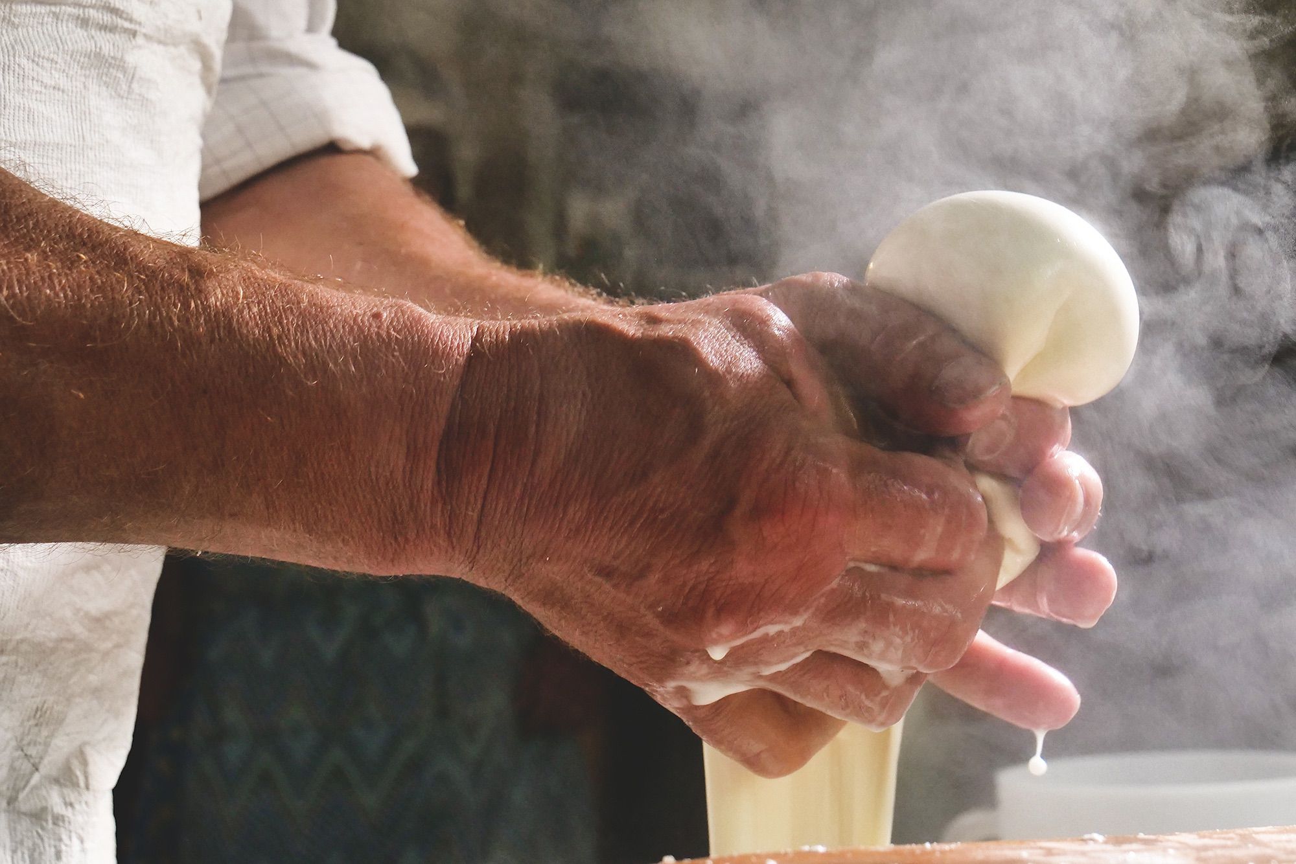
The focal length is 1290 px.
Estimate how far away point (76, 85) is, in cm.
41.7
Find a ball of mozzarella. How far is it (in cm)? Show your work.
Position in the image: (1016, 308)
Edge pixels: (977, 192), (1035, 553)
Apparent size = sqrt((1035 - 977)^2 + (553 - 192)^2) = 366 px
Real size ≈ 10.0 cm
Depth = focal length * real size / apparent size = 1290 * 10.0 / 366 = 35.2 cm
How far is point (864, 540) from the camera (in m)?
0.32
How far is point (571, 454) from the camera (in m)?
0.31
